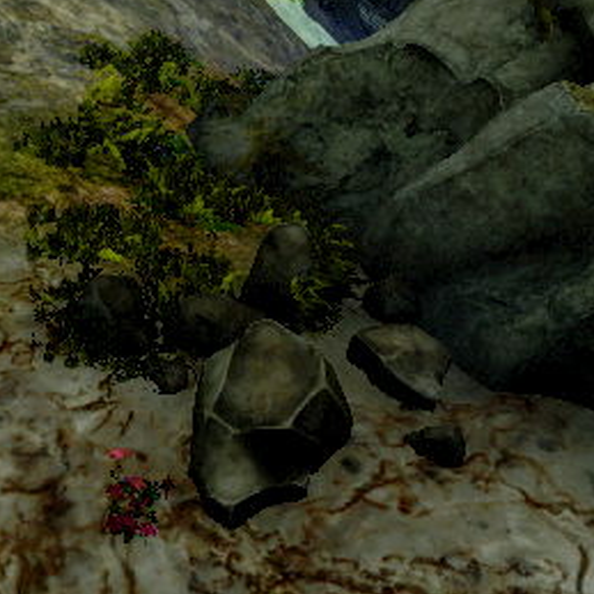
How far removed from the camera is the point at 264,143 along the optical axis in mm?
9662

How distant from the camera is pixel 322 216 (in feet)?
28.8

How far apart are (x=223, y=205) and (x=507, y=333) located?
3433 millimetres

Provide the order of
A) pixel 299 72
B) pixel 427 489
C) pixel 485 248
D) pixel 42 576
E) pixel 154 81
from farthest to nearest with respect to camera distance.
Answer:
pixel 154 81, pixel 299 72, pixel 485 248, pixel 427 489, pixel 42 576

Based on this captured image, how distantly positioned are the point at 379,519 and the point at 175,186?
4.44 m

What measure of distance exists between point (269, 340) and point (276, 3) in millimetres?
17796

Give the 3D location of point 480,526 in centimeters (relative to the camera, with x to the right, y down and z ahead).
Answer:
(116, 140, 515)

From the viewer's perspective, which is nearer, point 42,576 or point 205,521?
point 42,576

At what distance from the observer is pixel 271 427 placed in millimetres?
5009

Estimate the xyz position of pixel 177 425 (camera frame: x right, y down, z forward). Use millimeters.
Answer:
(-859, 854, 5461)

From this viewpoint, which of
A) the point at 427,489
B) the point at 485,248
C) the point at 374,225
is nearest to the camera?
the point at 427,489

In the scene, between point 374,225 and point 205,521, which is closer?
point 205,521

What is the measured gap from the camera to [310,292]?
627 cm

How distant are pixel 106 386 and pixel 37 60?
22.0 feet

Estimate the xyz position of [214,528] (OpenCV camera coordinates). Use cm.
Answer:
(-52, 136, 486)

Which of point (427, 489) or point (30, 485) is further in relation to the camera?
point (427, 489)

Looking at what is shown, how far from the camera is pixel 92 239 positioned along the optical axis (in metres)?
6.84

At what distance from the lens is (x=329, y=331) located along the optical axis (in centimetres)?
662

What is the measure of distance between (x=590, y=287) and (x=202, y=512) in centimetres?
333

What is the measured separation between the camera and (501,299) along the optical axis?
6353mm

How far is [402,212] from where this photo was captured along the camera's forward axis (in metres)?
7.00

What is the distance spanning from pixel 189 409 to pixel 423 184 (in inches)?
118

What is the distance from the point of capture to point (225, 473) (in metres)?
4.89
